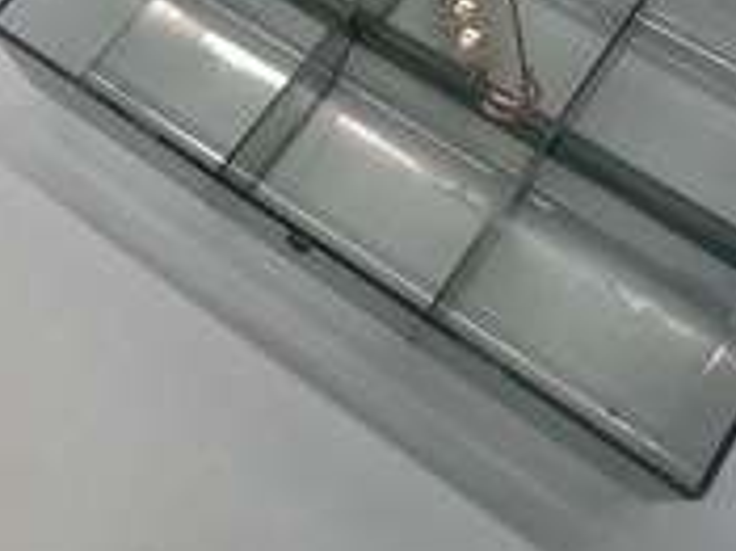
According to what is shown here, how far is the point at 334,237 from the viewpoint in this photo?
0.758 feet

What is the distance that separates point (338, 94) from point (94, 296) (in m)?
0.082

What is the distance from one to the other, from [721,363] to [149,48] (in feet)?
0.547

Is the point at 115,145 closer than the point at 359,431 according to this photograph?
No

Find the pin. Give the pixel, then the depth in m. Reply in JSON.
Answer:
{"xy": [489, 27], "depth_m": 0.247}

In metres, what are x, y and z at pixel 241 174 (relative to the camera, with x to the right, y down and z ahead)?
(-0.032, -0.026, 0.228)

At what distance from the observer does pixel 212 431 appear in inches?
8.64

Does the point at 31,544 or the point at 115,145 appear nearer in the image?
the point at 31,544

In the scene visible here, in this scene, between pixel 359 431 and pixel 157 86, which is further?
pixel 157 86

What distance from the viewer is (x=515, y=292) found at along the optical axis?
22.6 cm

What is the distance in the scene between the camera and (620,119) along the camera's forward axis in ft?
0.784

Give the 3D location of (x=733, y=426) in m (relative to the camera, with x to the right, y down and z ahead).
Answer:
(0.067, 0.028, 0.176)

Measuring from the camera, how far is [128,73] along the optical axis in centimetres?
24.4

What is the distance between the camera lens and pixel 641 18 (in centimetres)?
24.2

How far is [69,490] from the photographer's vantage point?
0.708 ft

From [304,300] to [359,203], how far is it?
2.9cm

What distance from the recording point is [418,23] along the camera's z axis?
0.247 metres

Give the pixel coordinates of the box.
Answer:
(56, 35)
